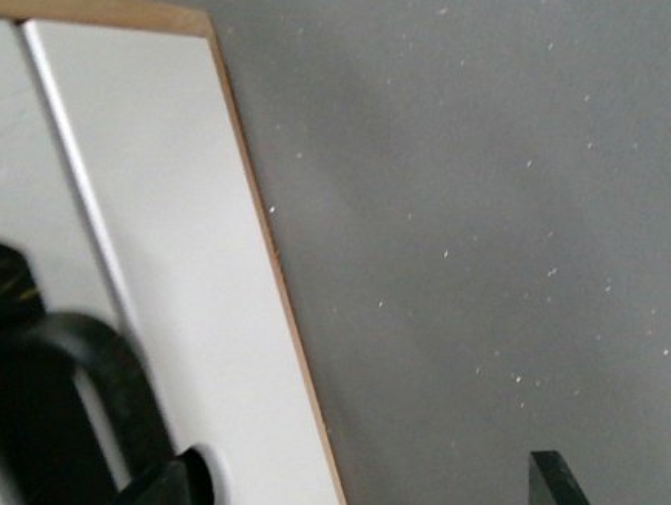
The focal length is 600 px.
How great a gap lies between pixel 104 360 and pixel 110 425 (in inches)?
0.65

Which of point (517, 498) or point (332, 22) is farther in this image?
point (517, 498)

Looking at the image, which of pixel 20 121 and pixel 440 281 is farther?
pixel 440 281

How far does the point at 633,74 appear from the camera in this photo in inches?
9.27

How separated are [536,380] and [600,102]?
0.134 m

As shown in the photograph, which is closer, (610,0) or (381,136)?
(610,0)

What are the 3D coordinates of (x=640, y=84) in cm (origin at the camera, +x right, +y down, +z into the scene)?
(12.6, -7.0, 23.6)

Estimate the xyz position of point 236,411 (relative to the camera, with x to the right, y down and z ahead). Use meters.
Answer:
(-0.038, 0.062, 0.238)

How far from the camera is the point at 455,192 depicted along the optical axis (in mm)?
270

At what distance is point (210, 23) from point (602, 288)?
0.215m

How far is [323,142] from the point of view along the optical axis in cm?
28.2

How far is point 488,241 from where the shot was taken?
0.894ft

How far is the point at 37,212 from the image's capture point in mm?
168

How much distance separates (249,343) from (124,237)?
82mm

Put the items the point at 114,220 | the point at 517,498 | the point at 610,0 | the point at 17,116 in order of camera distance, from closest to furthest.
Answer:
the point at 17,116
the point at 114,220
the point at 610,0
the point at 517,498

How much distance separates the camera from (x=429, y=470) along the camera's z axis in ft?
1.035

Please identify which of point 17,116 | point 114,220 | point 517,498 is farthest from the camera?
point 517,498

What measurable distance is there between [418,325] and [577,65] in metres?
0.139

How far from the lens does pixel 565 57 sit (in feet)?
0.792

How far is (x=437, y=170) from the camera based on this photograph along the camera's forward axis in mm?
270

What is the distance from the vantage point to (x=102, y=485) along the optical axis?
15.5 centimetres

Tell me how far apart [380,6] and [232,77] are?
0.251 feet

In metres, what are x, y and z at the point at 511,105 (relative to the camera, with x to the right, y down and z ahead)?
(0.076, -0.063, 0.253)
